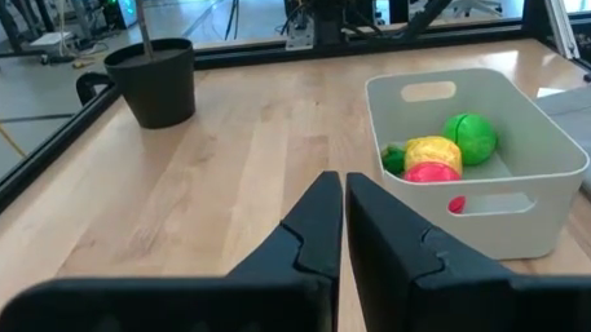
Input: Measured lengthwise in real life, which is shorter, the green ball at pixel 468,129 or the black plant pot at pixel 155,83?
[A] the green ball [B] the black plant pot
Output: A
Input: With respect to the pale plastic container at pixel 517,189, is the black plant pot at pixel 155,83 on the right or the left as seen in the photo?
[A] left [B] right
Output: A
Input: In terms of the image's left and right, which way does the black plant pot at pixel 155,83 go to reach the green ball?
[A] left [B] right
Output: B
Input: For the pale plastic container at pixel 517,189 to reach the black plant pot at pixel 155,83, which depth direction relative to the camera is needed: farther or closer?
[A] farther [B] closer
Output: A
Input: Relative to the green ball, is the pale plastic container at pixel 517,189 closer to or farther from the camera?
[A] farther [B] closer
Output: B
